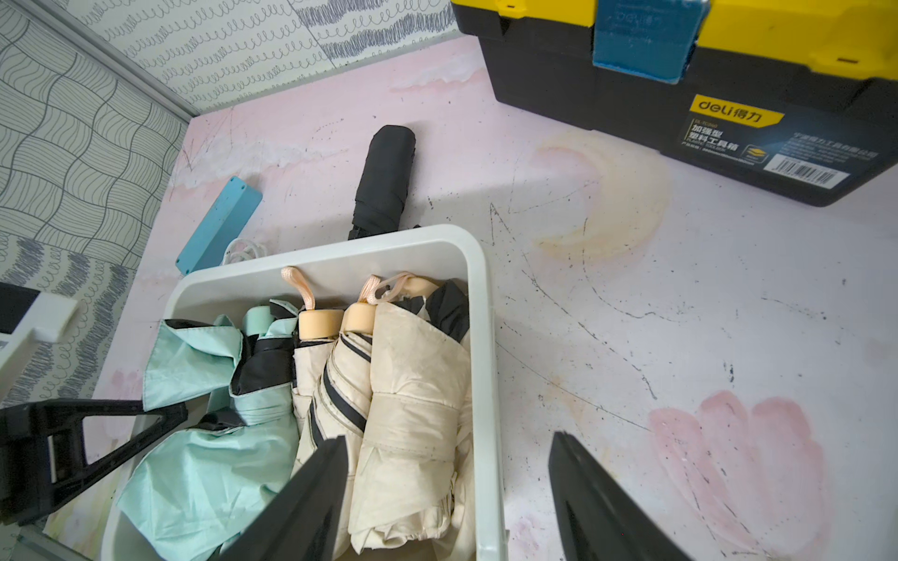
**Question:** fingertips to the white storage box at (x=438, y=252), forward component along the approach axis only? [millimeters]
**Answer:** 136 mm

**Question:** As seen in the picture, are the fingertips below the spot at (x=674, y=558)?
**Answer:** no

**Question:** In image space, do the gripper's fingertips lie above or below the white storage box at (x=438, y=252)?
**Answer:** below

